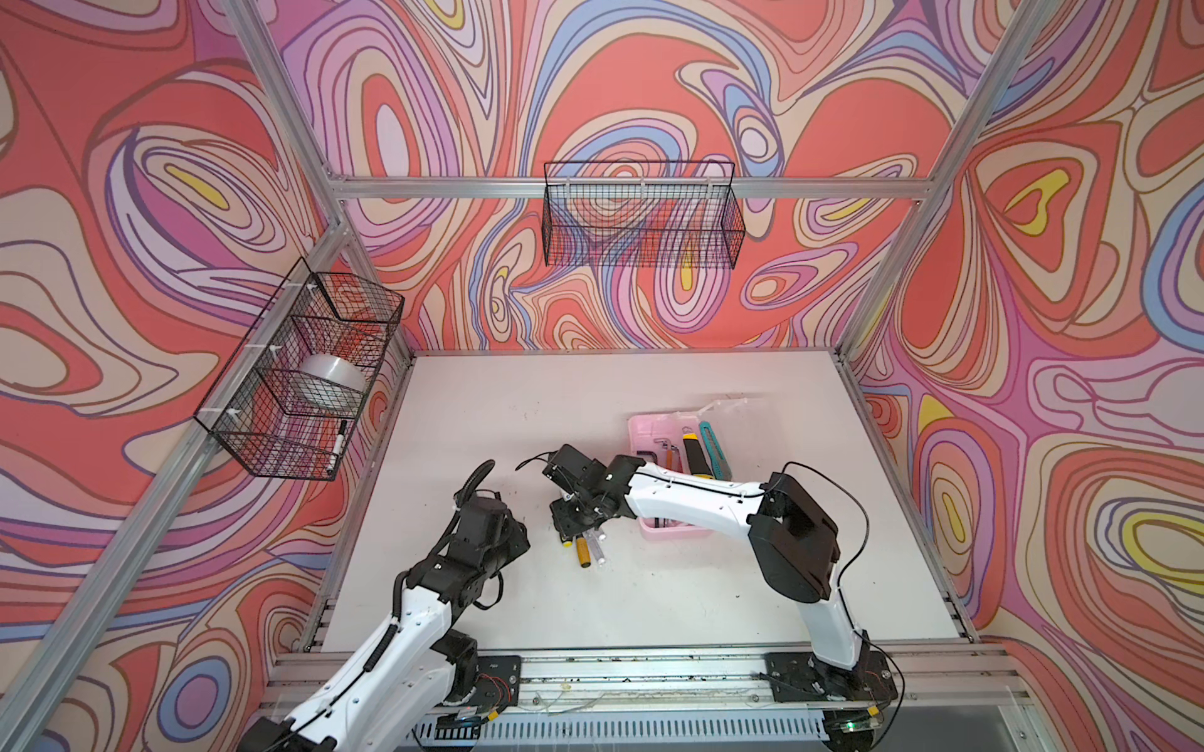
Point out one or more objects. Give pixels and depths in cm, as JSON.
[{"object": "pink plastic tool box", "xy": [665, 440], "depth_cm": 103.0}, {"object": "silver tape roll", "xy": [332, 374], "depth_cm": 74.5}]
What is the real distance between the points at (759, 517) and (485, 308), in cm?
89.9
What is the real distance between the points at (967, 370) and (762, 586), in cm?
55.0
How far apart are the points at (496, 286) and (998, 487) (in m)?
1.084
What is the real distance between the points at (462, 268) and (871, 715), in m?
1.164
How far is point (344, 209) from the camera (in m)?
0.942
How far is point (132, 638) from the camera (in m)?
0.536
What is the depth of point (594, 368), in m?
1.276
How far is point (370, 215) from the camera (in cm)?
98.0
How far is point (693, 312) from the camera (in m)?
1.201
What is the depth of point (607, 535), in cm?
90.3
